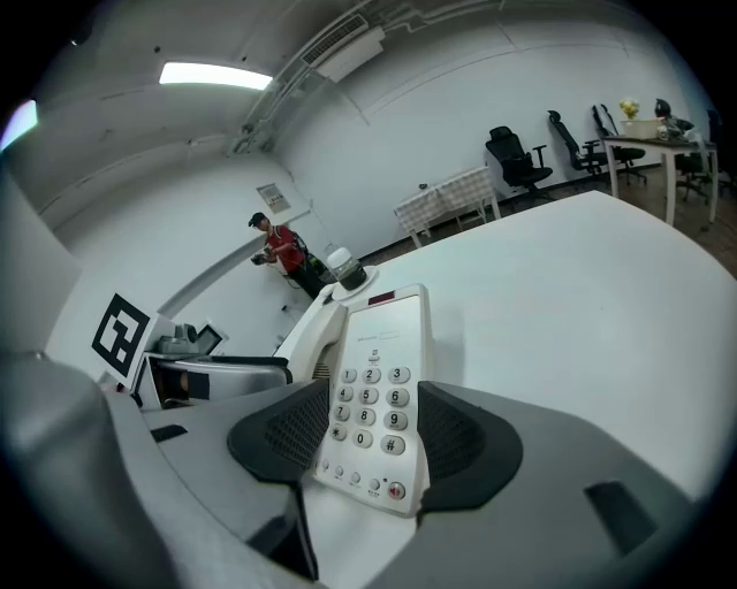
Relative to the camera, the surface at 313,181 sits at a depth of 281 cm.
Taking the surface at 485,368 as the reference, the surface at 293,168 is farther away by 259 cm.
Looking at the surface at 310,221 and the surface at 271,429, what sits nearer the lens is the surface at 271,429.
